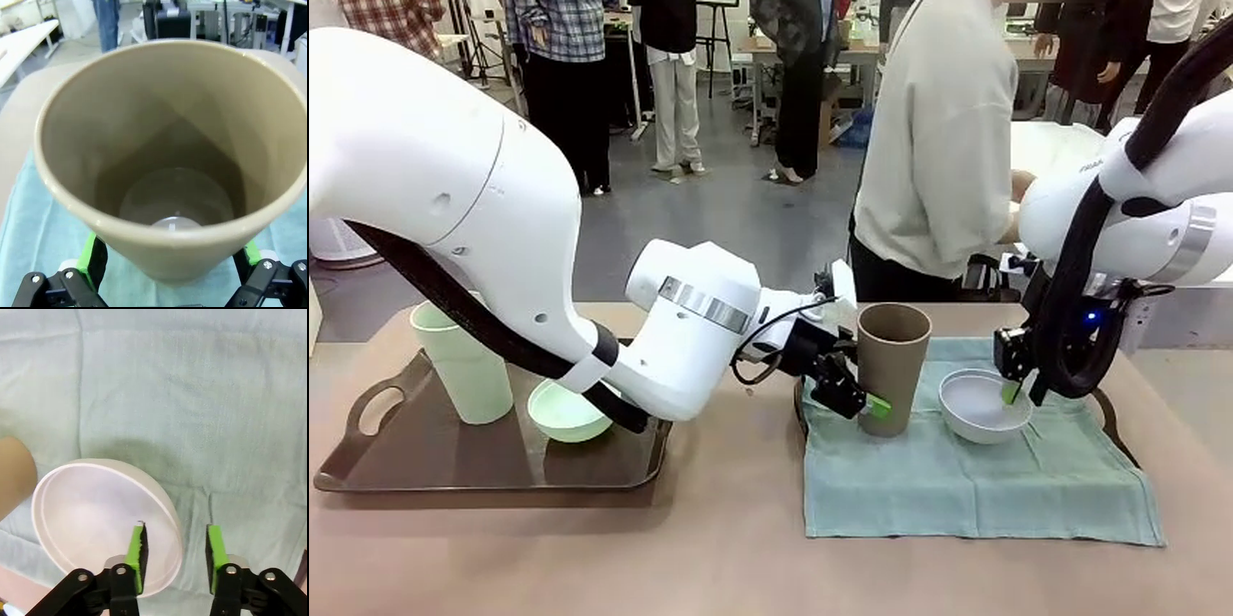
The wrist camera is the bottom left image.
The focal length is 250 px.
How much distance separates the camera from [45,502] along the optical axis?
17.3 cm

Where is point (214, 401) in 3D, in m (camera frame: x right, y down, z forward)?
(0.040, -0.041, 0.162)

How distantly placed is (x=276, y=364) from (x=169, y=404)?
0.077 meters

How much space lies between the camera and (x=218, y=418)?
0.544ft

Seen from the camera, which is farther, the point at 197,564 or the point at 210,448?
the point at 197,564

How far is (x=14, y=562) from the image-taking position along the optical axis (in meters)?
0.265

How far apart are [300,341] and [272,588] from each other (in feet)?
0.472

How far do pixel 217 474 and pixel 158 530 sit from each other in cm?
5.9

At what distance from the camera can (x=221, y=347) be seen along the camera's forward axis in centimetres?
14.8

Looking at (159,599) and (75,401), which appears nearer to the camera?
(75,401)

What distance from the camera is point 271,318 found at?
0.127 meters

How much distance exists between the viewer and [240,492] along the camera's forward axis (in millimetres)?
181

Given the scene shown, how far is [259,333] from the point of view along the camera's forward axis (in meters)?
0.136

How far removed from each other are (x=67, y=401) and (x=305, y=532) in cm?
21.9

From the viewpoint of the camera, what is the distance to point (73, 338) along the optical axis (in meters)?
0.168

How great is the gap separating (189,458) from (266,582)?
0.109 m

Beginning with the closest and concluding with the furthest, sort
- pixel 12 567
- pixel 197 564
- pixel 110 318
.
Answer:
pixel 110 318, pixel 197 564, pixel 12 567

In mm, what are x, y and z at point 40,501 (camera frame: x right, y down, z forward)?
(-83, 28, 171)

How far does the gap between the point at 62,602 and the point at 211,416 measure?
141 mm

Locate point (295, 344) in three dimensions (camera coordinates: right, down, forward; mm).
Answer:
(89, -77, 131)

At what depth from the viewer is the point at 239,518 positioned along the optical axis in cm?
18.8

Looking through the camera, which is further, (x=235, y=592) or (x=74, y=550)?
(x=74, y=550)

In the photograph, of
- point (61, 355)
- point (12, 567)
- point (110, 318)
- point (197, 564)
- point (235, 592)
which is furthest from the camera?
point (12, 567)
